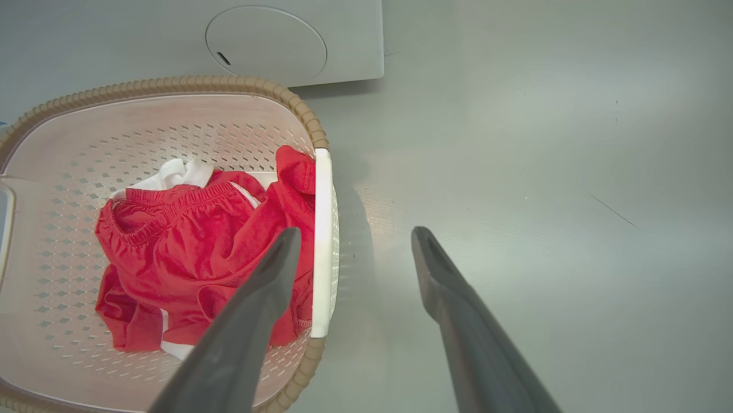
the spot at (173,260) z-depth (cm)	24
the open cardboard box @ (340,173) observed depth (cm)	Not in this picture
